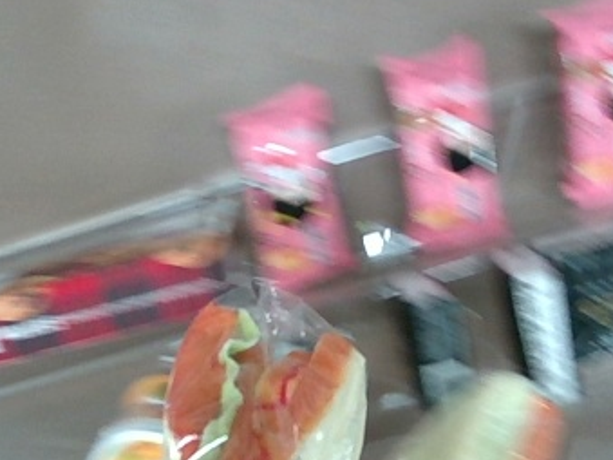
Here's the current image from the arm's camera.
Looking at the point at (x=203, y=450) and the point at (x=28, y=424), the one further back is the point at (x=28, y=424).
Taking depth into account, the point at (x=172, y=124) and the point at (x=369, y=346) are 8 inches apart.
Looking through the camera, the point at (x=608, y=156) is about 17 inches away.
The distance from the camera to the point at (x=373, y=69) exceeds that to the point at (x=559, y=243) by 3 inches.
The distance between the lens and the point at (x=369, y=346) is 20 inches.
